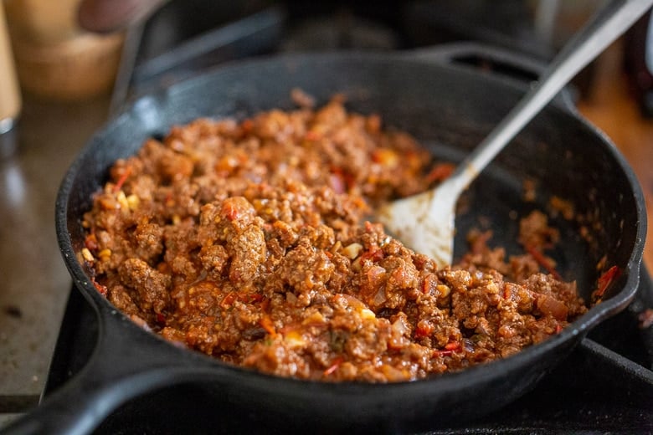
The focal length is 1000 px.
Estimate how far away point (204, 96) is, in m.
0.515
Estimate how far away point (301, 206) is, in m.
0.437
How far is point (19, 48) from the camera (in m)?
0.597
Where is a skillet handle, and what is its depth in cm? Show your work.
Location: (493, 63)
Endpoints: (406, 52), (572, 89)
Apparent span = sqrt((572 - 406)^2 + (89 - 52)^2) = 170 px
True span ≈ 9.1 cm
Distance from the camera = focal length * true span / apparent span = 1000 * 9.1 / 170 = 53.5 cm
